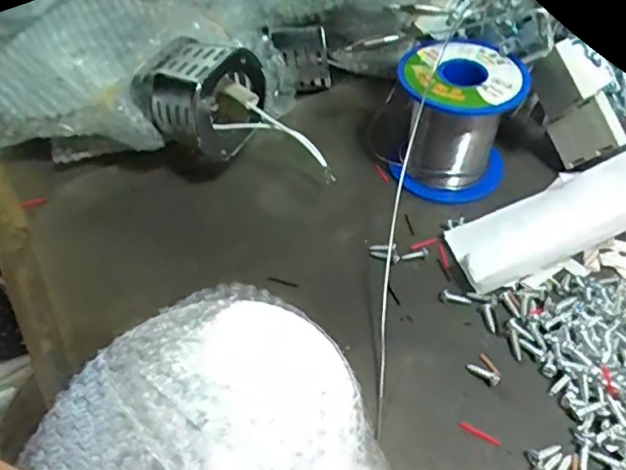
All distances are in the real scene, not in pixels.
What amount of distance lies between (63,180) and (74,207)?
0.028 metres

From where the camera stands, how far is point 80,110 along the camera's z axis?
33.1cm

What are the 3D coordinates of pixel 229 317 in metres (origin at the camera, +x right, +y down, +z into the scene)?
(-0.036, 0.036, 0.245)

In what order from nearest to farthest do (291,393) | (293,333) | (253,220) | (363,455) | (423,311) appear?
(363,455) → (291,393) → (293,333) → (423,311) → (253,220)

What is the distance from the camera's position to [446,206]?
0.313m

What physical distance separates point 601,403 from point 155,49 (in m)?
0.280

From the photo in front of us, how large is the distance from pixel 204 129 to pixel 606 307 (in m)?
0.214

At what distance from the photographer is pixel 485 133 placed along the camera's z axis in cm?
30.7

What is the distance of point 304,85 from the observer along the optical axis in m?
0.385

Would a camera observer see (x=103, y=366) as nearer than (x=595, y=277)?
Yes

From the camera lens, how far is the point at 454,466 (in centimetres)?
21.8

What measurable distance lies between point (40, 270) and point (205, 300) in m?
0.108

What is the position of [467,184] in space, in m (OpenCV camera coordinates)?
(0.089, -0.029, 0.330)

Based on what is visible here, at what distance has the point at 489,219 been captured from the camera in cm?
29.7

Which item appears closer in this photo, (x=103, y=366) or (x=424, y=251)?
(x=103, y=366)

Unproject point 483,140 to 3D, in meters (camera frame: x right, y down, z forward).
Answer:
(0.093, -0.052, 0.310)

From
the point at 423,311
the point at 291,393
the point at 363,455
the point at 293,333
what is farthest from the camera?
the point at 423,311

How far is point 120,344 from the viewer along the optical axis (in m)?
0.236

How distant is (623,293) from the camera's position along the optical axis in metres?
0.264

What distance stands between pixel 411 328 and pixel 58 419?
0.496ft

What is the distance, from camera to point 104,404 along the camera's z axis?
222 mm
